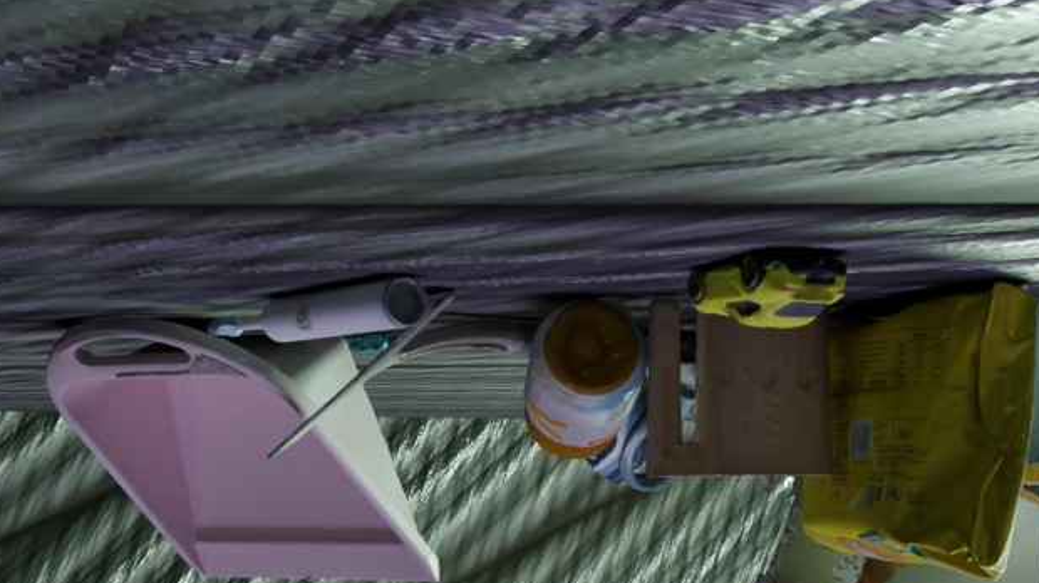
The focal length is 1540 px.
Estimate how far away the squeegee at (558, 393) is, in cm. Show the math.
Opposite edges: (282, 438), (619, 438)
Actual span across the line of sight ≈ 22.0 cm
Apparent span = 619 − 282 = 337 px
Depth = focal length × actual span ÷ apparent span = 1540 × 22.0 ÷ 337 = 100.5 cm
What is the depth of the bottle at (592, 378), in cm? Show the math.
Opposite edges: (585, 300), (584, 458)
Actual span across the line of sight ≈ 9.9 cm
Apparent span = √((585 − 584)² + (458 − 300)²) = 158 px
Depth = focal length × actual span ÷ apparent span = 1540 × 9.9 ÷ 158 = 96.5 cm
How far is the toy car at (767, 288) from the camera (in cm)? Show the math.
Opposite edges: (687, 288), (845, 288)
Actual span across the line of sight ≈ 7.6 cm
Apparent span = 845 − 687 = 158 px
Depth = focal length × actual span ÷ apparent span = 1540 × 7.6 ÷ 158 = 74.1 cm
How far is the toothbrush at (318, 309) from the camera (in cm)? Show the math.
Opposite edges: (212, 334), (428, 295)
Actual span across the line of sight ≈ 12.3 cm
Apparent span = √((428 − 212)² + (334 − 295)²) = 219 px
Depth = focal length × actual span ÷ apparent span = 1540 × 12.3 ÷ 219 = 86.5 cm
